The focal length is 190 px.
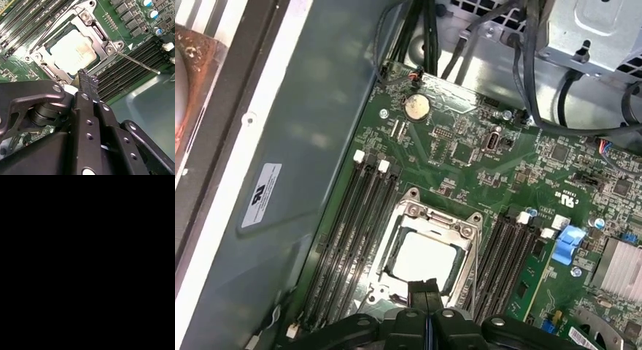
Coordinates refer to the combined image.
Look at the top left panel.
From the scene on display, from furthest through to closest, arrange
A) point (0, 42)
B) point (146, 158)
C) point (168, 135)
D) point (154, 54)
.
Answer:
1. point (154, 54)
2. point (0, 42)
3. point (168, 135)
4. point (146, 158)

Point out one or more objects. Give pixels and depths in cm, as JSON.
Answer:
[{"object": "thin metal locking lever", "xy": [139, 62], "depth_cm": 23.7}]

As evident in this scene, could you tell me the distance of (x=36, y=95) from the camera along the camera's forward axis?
0.319 ft

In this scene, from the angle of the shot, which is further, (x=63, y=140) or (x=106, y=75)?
(x=106, y=75)

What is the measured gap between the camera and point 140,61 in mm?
238

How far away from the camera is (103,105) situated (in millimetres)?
127

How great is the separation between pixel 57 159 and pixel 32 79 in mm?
178

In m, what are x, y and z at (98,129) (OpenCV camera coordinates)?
(0.005, 0.020, 0.092)

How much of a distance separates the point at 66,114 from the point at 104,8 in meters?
0.139

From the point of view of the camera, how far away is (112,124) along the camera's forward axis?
109mm

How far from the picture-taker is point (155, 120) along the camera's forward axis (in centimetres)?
20.6

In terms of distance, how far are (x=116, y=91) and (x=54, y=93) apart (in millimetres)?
156

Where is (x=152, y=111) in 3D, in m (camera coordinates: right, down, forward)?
(0.072, 0.027, 0.219)

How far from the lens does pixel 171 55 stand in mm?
223

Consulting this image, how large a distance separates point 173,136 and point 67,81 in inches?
5.04

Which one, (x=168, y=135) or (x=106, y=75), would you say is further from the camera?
(x=106, y=75)

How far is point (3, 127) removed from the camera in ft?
0.227

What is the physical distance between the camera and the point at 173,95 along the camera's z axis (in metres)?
0.218
